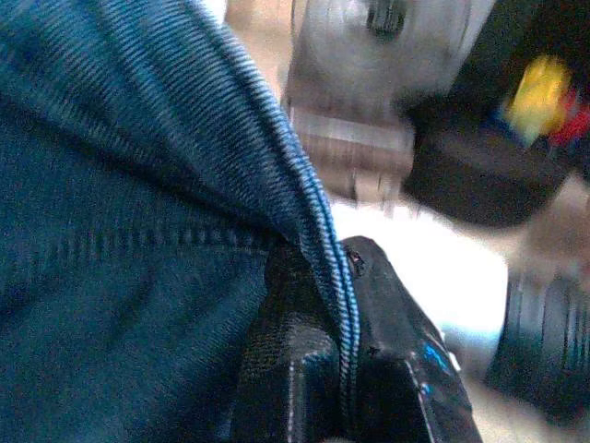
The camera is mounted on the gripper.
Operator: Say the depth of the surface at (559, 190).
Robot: That's 87.0 centimetres.
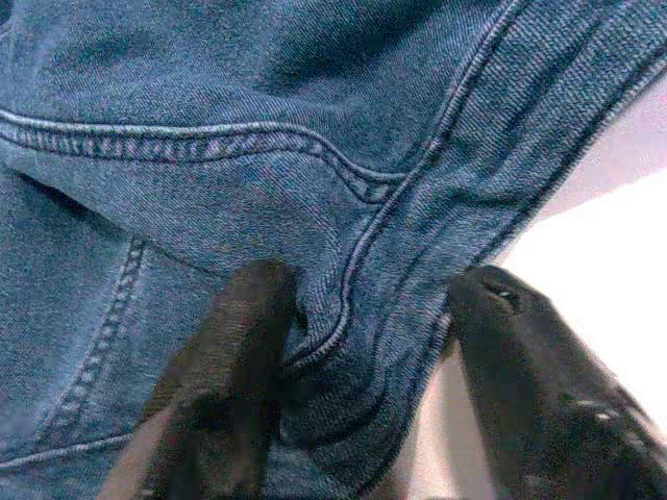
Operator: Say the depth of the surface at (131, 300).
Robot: That's 11.6 centimetres.
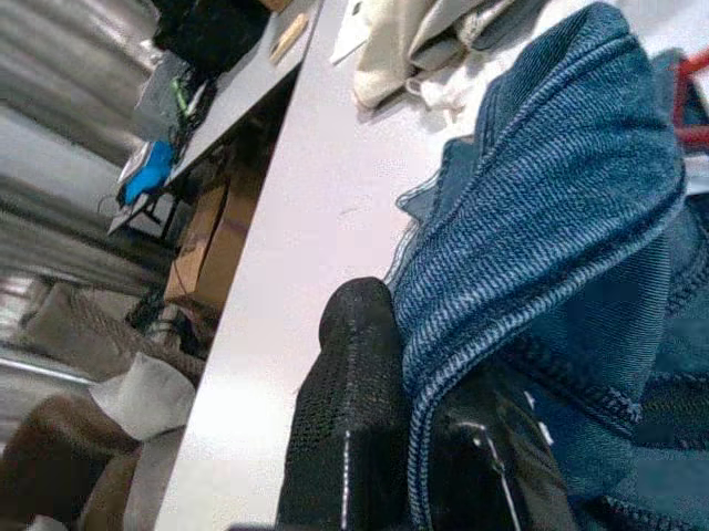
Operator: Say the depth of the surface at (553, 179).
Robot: That's 6.9 centimetres.
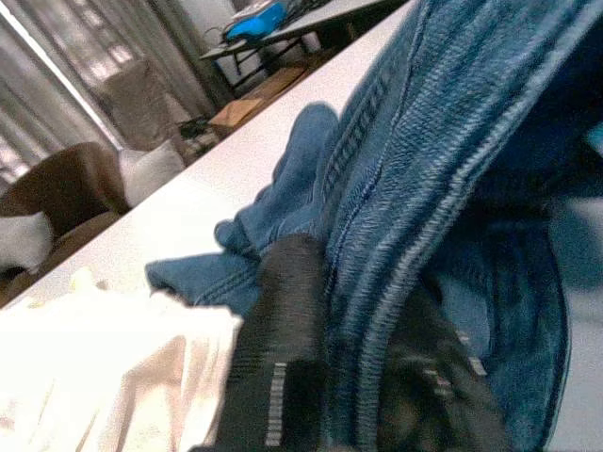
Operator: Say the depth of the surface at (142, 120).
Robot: That's 117.6 centimetres.
